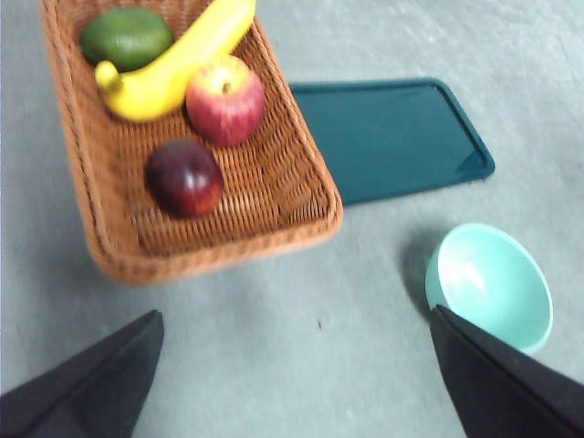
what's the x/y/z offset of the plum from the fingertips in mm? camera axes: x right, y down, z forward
(-86, -63, 190)
